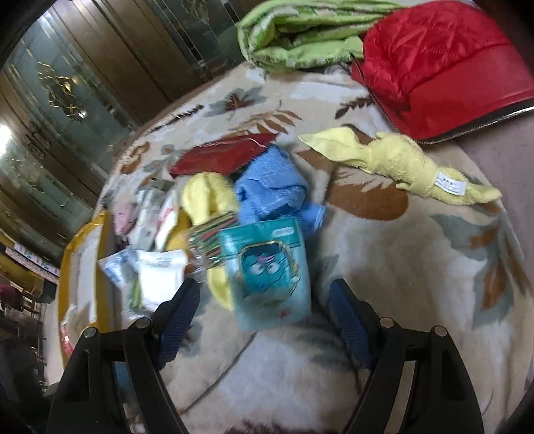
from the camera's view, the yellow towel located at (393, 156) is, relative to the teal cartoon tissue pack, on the right.
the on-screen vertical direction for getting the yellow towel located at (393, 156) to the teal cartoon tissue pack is down
